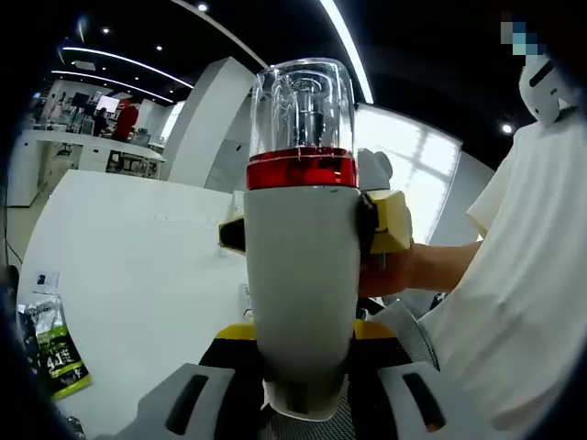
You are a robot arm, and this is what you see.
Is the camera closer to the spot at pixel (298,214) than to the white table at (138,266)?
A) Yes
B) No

A

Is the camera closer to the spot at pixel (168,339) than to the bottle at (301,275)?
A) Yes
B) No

B

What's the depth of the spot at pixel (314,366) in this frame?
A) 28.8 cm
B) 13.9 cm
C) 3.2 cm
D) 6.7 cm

D

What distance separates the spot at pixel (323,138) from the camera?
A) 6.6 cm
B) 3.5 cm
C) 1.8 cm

A

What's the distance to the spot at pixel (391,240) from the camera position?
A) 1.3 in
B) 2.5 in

B

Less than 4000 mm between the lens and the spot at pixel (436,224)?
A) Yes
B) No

A

